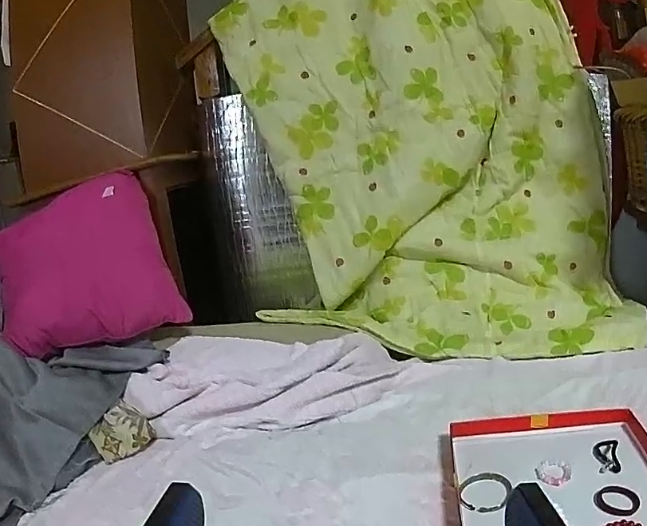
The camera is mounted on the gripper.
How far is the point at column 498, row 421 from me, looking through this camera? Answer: 60.0 cm
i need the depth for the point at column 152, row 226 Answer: 101.1 cm
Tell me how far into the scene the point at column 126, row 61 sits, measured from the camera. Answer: 99.4 cm
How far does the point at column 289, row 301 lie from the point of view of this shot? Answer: 126.7 cm
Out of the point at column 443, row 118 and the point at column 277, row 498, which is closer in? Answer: the point at column 277, row 498
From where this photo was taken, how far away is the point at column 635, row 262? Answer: 113.6 cm
